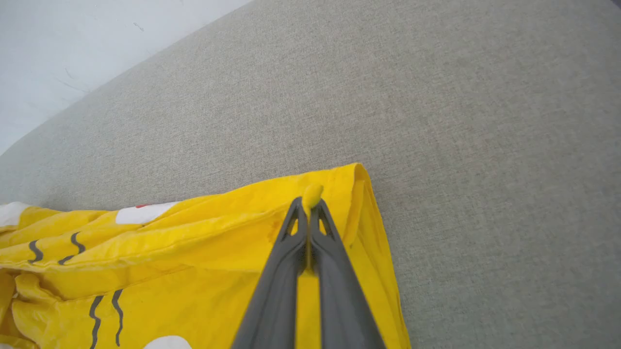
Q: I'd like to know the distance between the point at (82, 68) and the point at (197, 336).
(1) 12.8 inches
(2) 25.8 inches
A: 2
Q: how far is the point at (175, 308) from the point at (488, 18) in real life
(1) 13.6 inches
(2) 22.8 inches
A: 1
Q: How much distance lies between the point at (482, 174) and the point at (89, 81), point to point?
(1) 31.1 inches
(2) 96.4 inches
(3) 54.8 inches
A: 1
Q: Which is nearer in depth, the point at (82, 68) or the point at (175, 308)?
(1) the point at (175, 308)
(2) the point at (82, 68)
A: 1
